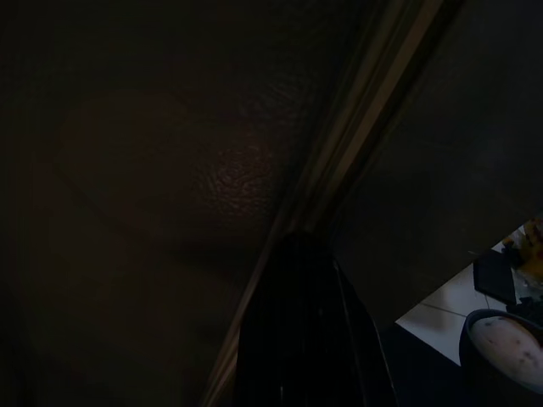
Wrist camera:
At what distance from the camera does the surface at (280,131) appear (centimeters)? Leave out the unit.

8.3

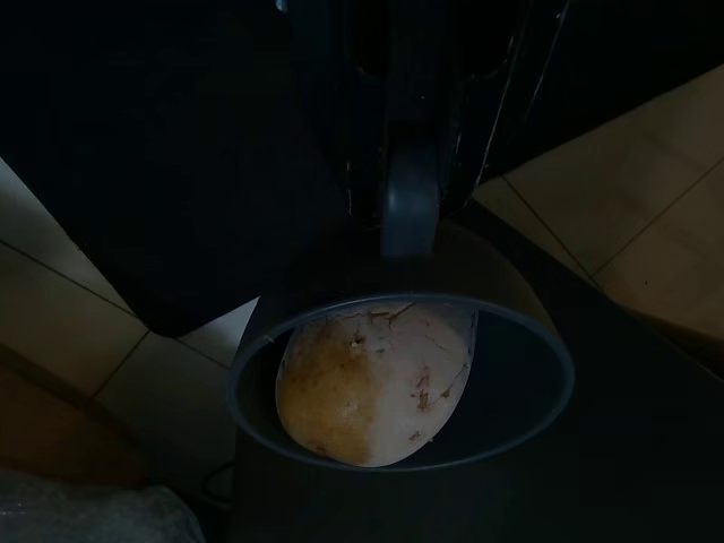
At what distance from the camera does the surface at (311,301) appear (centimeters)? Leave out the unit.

9.2

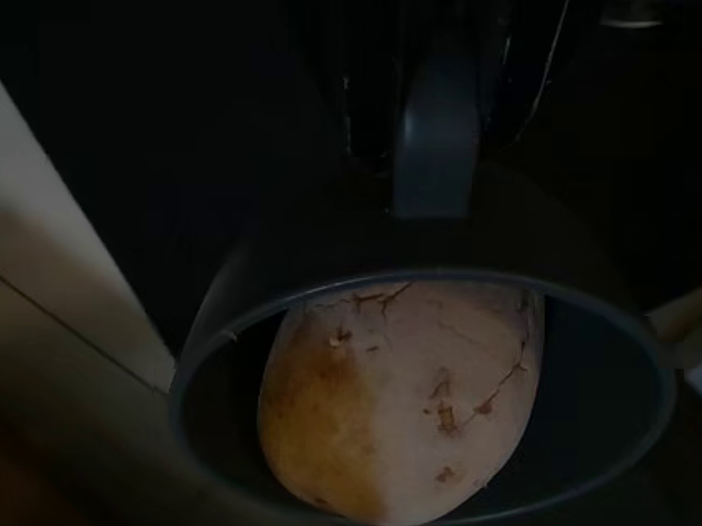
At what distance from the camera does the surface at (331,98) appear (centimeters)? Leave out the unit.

8.0

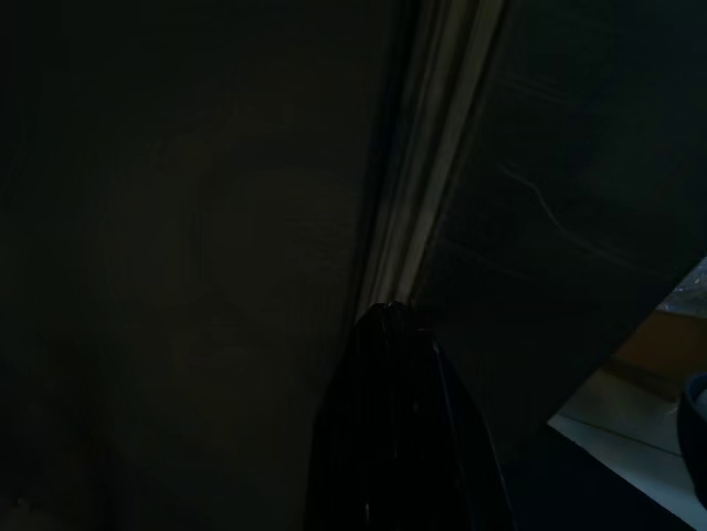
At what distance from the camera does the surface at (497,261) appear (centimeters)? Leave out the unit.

10.6

